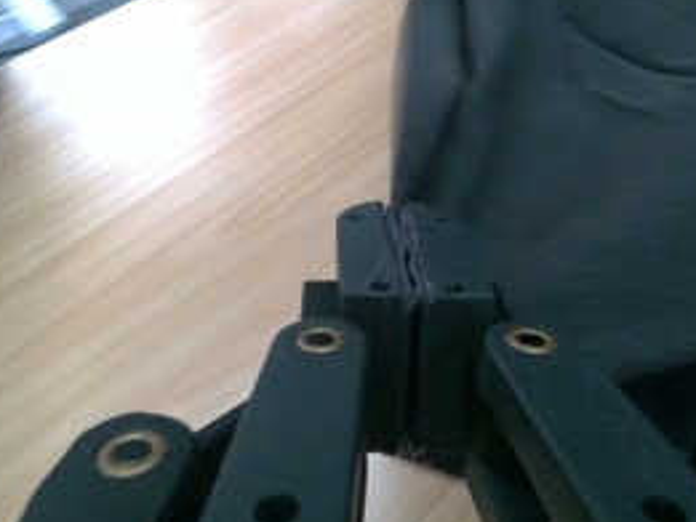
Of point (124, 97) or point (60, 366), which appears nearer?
point (60, 366)

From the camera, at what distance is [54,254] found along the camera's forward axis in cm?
28.6

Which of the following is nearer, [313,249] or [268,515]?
[268,515]

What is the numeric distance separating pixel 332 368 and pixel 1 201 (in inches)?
11.80

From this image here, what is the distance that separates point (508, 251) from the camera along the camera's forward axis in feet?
0.790

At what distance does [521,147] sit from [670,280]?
86mm

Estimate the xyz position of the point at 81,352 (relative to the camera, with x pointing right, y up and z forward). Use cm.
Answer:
(-11.7, -4.0, 25.5)

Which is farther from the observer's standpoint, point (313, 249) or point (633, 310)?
point (313, 249)

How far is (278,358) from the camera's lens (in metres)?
0.074

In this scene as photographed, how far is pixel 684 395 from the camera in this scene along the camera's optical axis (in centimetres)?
21.2

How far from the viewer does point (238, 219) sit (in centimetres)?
29.4

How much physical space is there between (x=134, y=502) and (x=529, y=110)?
0.259m

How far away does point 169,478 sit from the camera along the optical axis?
0.057 meters

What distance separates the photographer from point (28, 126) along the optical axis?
338mm

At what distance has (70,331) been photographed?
0.262 m

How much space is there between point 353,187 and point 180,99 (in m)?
0.125

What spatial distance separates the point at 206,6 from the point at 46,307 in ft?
0.792

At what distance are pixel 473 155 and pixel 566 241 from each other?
0.054 metres

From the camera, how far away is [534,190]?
0.253 m

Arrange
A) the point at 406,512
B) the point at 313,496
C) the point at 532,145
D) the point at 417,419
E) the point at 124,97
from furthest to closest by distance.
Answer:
the point at 124,97, the point at 532,145, the point at 406,512, the point at 417,419, the point at 313,496

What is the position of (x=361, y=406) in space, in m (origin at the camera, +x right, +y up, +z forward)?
(0.002, -0.017, 0.066)

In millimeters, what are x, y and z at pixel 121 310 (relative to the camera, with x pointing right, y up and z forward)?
(-104, -23, 267)

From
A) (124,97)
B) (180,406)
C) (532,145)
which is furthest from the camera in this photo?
(124,97)
